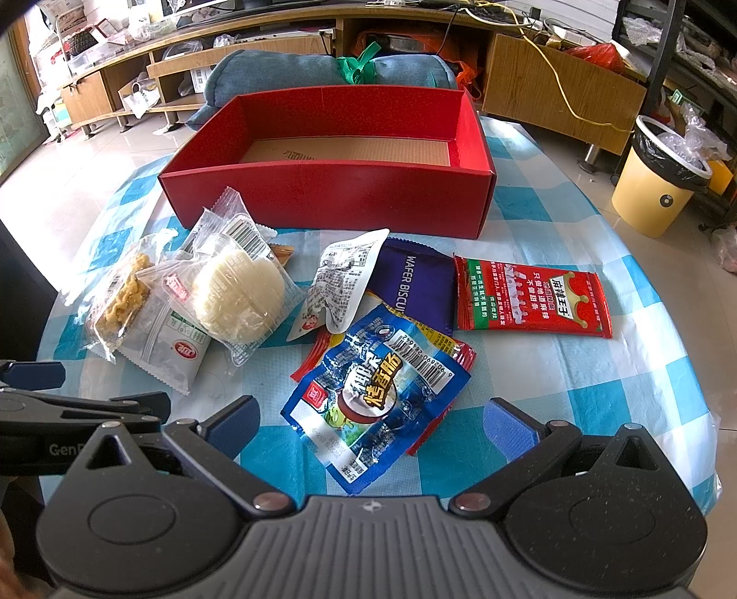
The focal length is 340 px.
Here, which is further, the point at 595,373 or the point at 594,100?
the point at 594,100

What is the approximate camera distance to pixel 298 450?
0.650 ft

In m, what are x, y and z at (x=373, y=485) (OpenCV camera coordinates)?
(0.001, 0.097, 0.186)

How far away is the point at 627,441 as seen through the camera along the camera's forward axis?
6.8 cm

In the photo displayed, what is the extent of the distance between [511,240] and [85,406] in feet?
1.044

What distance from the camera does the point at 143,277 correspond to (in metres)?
0.202

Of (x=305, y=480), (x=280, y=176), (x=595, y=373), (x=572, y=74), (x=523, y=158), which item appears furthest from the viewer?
(x=572, y=74)

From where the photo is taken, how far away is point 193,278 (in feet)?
0.629

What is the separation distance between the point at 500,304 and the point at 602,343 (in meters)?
0.097

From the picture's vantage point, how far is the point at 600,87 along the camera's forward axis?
568mm

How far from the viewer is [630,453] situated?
2.70 inches

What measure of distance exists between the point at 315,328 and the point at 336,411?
6.5 centimetres

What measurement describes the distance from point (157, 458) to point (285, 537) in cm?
4.9

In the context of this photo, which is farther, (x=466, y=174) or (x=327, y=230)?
(x=327, y=230)

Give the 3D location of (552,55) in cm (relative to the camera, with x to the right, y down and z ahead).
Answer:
(43.8, -64.0, 55.5)

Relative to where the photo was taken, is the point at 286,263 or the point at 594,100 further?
the point at 594,100

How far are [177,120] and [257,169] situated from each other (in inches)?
47.83

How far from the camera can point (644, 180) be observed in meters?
0.622

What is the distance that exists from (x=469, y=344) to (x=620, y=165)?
101.0 cm

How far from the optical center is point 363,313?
21.0 centimetres

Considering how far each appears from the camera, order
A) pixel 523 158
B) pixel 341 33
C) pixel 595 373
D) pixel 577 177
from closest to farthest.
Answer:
pixel 595 373, pixel 523 158, pixel 341 33, pixel 577 177

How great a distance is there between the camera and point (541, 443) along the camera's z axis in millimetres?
75

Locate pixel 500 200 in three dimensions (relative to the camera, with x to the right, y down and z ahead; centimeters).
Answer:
(12.8, -11.9, 31.0)
